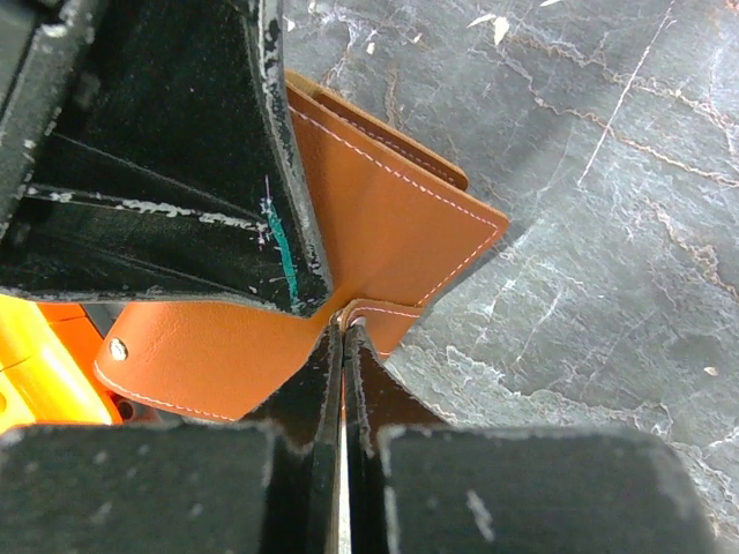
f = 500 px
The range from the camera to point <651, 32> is 14.9 centimetres.
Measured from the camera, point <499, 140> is 16.1 centimetres away.
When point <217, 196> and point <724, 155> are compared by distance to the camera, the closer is point <217, 196>.
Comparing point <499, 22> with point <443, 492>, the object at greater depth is point <499, 22>.
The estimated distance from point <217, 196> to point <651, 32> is 13.6 centimetres.
